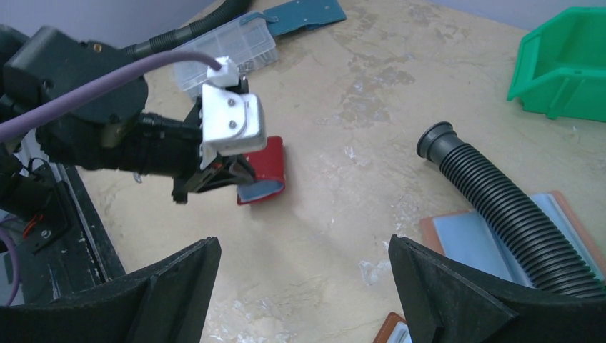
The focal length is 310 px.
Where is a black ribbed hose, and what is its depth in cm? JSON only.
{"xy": [560, 274], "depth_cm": 25.9}
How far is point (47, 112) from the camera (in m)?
0.154
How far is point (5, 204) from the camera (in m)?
0.500
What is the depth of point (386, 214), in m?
0.396
